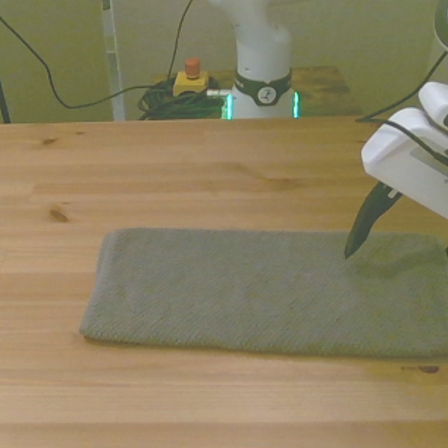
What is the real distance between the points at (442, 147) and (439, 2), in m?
0.14
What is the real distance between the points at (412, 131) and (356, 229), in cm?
13.1
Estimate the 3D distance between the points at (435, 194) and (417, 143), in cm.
5.9
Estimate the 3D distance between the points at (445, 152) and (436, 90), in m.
0.06
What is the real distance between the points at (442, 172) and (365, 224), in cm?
9.4
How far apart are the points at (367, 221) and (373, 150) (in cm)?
8.5
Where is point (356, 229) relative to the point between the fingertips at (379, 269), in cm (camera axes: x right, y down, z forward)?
-3.3, -4.6, -2.1
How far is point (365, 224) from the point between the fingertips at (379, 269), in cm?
7.0
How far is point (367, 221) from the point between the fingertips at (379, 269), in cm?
7.2
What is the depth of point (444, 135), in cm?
53.9
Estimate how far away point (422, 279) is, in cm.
63.1
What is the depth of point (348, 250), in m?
0.63
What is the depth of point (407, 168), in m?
0.57
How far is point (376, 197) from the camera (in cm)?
59.9
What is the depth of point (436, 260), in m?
0.62
